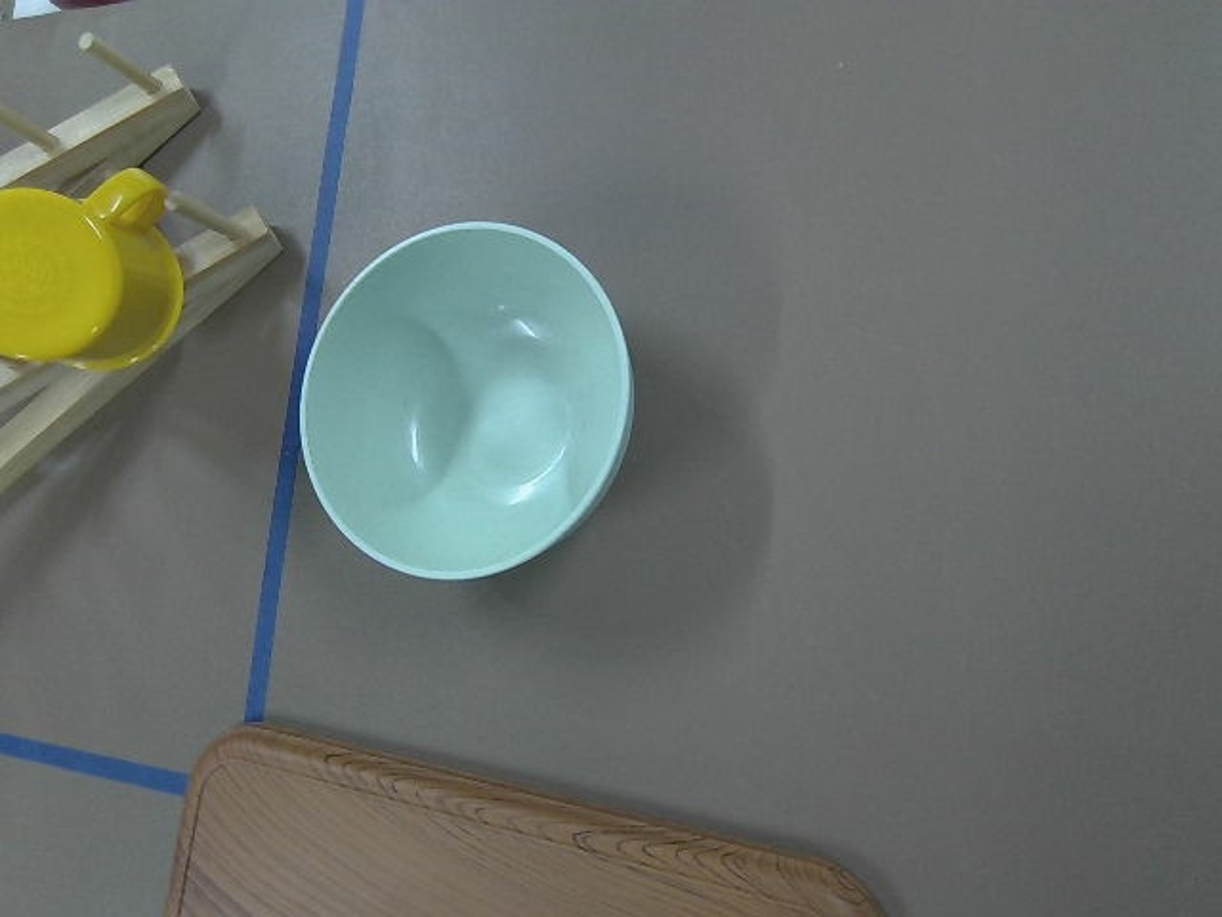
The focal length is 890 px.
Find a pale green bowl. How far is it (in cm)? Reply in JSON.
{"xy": [468, 390], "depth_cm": 38.6}
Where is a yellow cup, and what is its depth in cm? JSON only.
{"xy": [90, 276], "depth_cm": 34.4}
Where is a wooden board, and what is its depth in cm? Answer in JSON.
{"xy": [302, 826], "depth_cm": 37.1}
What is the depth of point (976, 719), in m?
0.314
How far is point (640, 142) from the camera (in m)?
0.386
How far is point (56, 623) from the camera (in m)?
0.439
